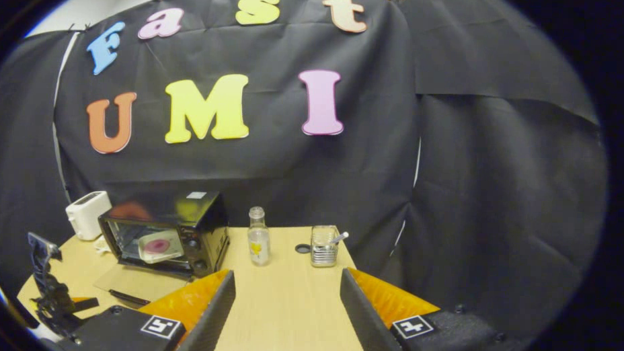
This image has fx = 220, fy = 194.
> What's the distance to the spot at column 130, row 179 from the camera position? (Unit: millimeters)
678 mm
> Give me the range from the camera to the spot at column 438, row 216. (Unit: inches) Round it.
30 in
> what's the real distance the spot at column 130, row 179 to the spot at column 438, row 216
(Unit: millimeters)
1296 mm
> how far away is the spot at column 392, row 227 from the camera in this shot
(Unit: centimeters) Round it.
98 cm
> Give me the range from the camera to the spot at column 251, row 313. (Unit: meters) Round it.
0.37 m
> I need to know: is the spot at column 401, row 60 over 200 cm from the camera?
no
